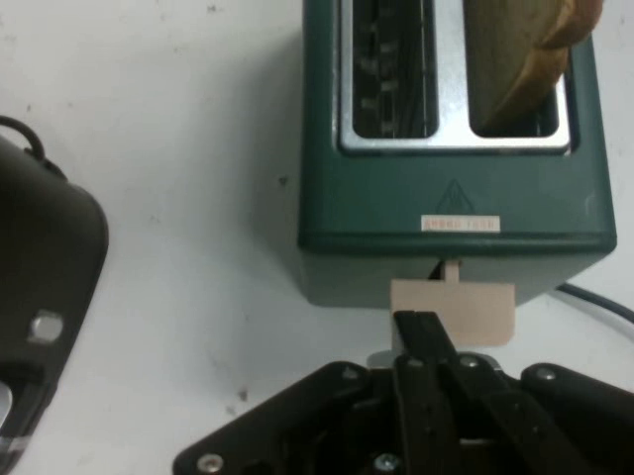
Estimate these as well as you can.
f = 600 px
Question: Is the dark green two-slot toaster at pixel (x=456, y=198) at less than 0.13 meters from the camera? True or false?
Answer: false

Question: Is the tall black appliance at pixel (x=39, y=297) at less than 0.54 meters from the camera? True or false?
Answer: true

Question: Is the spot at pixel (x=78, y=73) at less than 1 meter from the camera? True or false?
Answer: true

